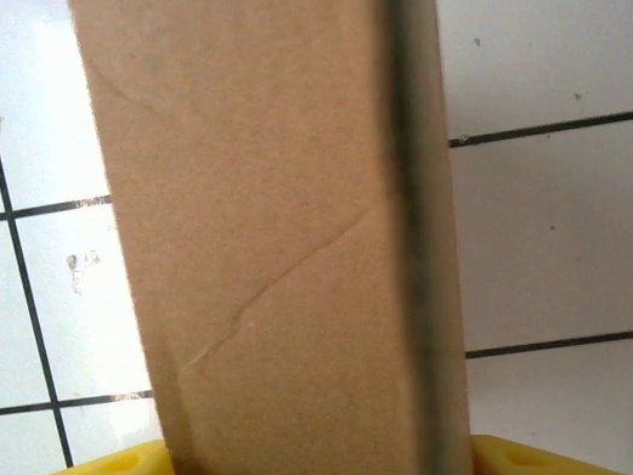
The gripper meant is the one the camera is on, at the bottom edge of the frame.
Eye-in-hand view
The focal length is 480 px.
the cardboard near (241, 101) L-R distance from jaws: Left by 1.1 cm.
